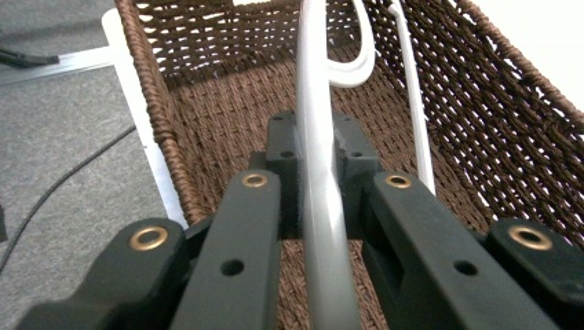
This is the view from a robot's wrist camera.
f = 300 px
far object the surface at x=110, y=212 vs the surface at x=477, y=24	the surface at x=110, y=212
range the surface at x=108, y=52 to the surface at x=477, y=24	131.9 cm
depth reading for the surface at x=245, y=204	7.1 cm
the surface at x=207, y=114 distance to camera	28.8 cm
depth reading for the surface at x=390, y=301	7.1 cm
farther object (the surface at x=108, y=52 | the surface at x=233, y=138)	the surface at x=108, y=52
